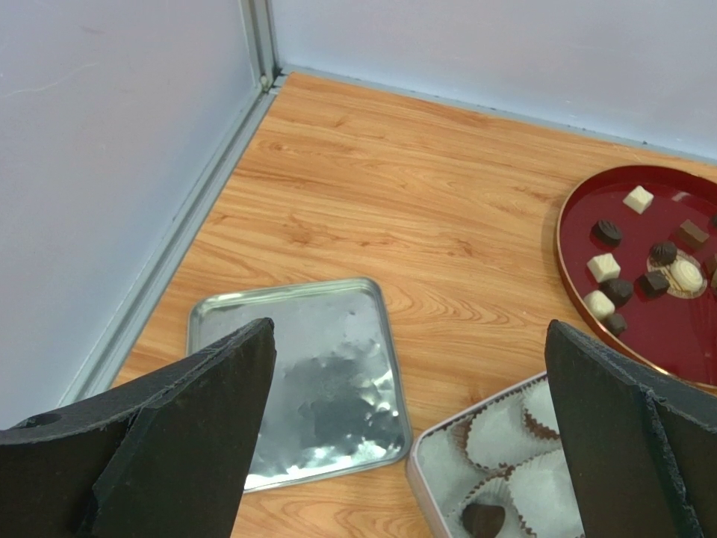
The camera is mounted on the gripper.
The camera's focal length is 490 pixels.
* **lens-to-tin lid at (298, 381) distance (cm):** 45.2
* **the spot at pixel (144, 214) rearward offset from the spot at pixel (362, 453) (cm):** 13.7
* **the spot at pixel (167, 485) depth estimate (cm):** 8.8
* **distance camera to the spot at pixel (25, 67) (cm):** 37.5
* **Distance (the tin lid at (298, 381), the spot at pixel (194, 450)) (cm):** 36.1
